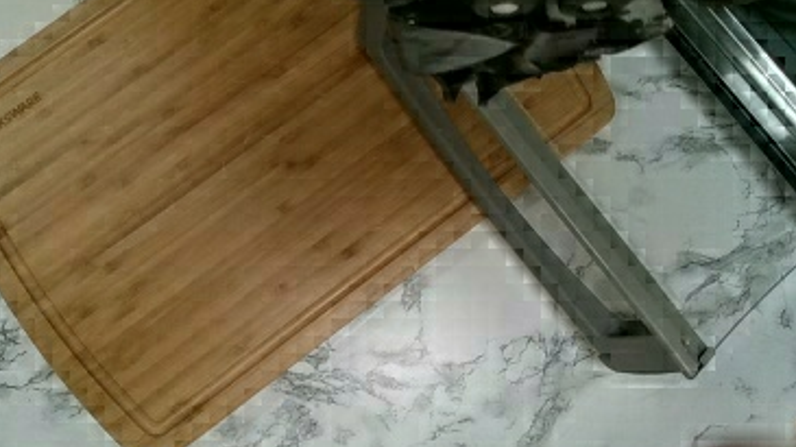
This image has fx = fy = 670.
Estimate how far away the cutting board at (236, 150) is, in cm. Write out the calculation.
Actual size: about 29.3 cm
Endpoints: (11, 311), (365, 59)
Size in pixels = sqrt((365 - 11)^2 + (311 - 59)^2) = 435 px
Distance = focal length * actual size / size in pixels = 670 * 29.3 / 435 = 45.1 cm
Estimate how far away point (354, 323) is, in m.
0.457
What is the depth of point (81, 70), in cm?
47.5
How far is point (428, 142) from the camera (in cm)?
45.7
